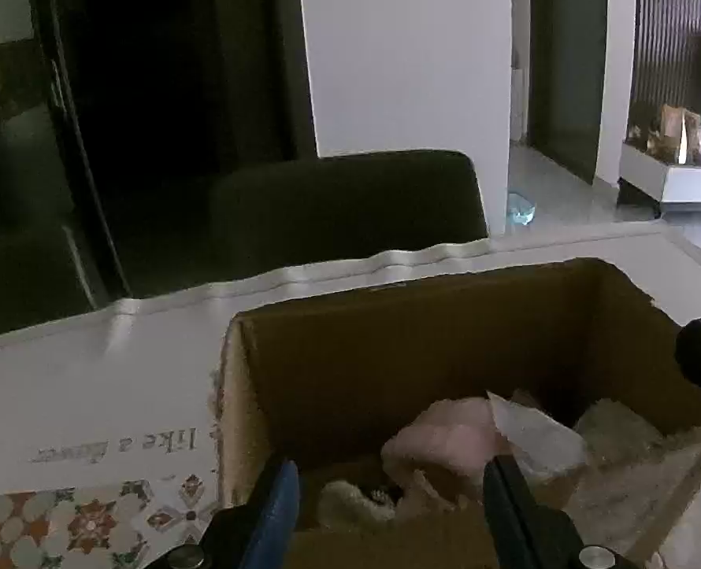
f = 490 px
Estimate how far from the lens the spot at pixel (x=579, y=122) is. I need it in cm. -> 284.0 centimetres.
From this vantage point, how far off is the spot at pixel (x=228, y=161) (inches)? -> 59.1 inches.
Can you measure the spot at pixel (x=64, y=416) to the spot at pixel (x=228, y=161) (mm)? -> 1201 millimetres.
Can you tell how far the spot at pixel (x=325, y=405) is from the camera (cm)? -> 30.8 centimetres.
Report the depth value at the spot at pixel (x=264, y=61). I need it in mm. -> 1364 millimetres.
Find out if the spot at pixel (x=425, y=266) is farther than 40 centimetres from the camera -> Yes.
